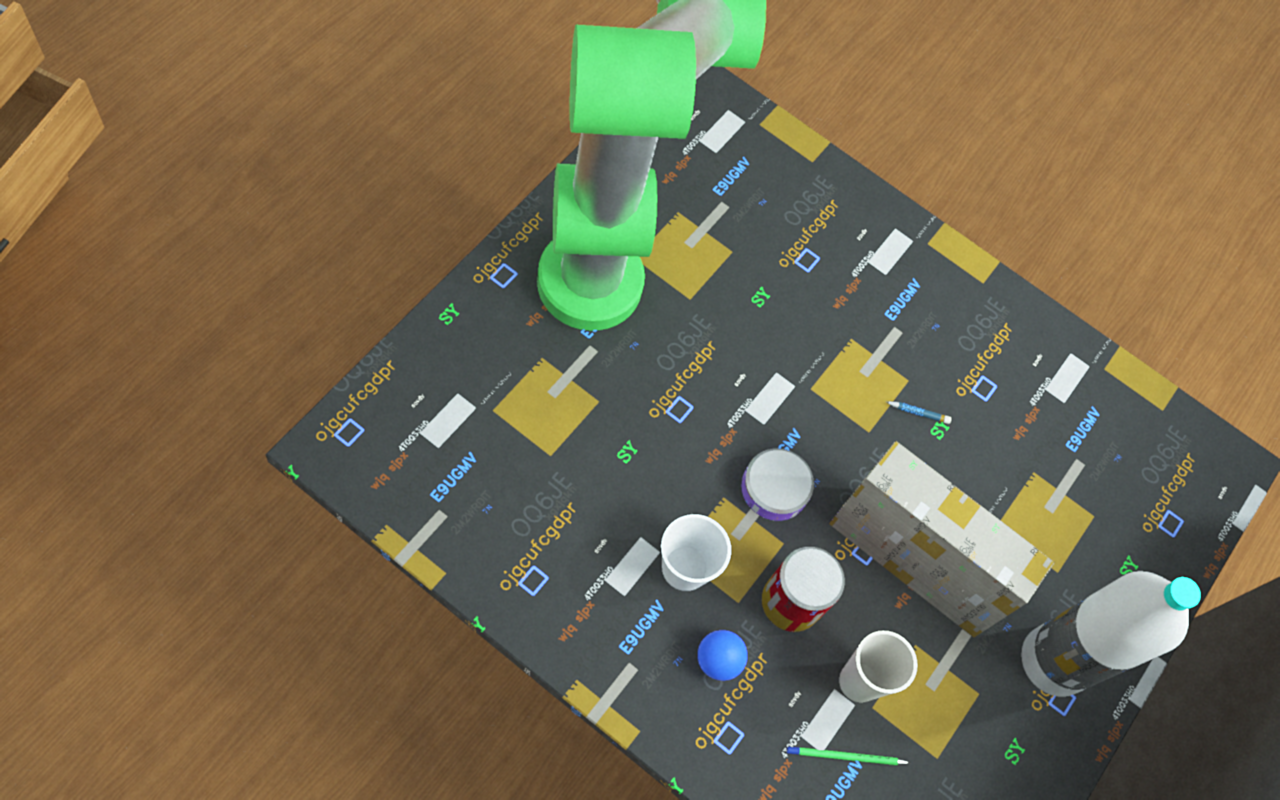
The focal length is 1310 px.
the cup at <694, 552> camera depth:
1.58 metres
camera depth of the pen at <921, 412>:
1.69 metres
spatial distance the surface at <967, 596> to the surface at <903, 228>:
0.55 metres
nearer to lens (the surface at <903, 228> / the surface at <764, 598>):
the surface at <764, 598>
